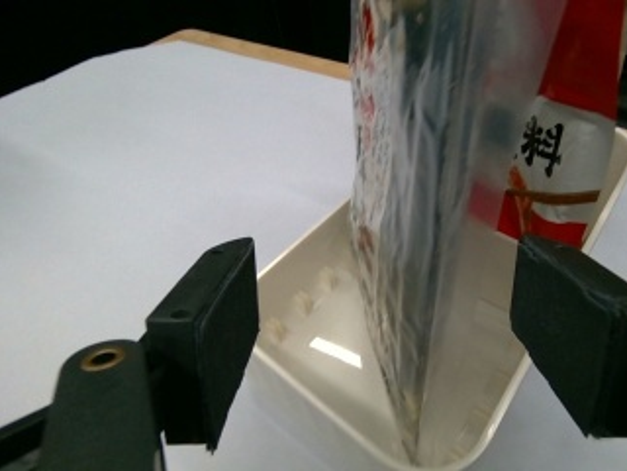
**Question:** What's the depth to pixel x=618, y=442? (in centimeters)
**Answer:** 21 centimeters.

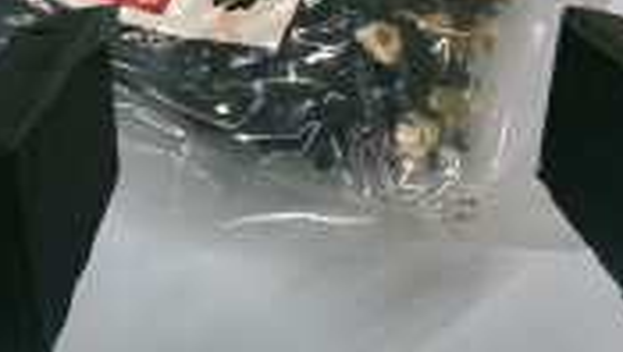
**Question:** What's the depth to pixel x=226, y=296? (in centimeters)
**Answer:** 18 centimeters.

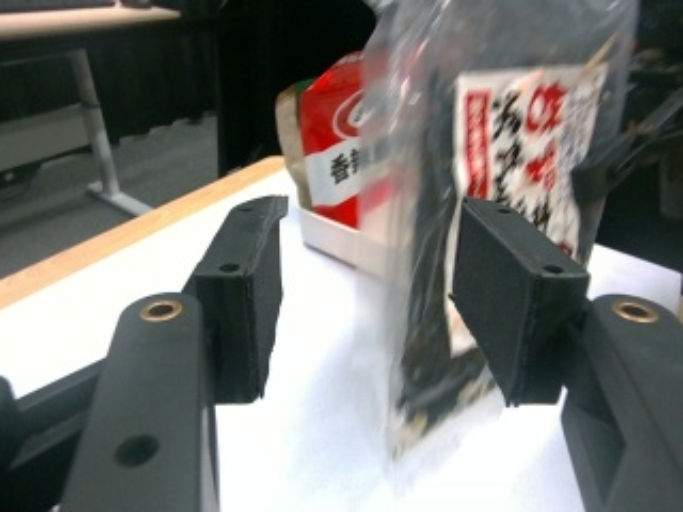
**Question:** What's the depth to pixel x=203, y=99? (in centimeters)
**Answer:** 262 centimeters.

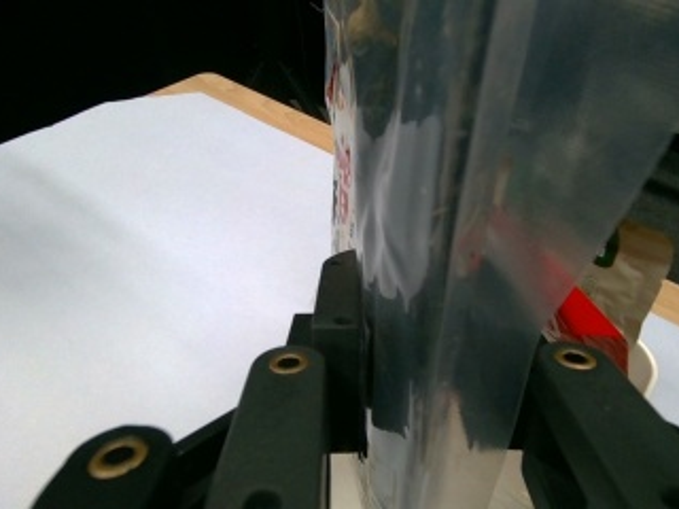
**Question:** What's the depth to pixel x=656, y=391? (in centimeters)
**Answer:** 35 centimeters.

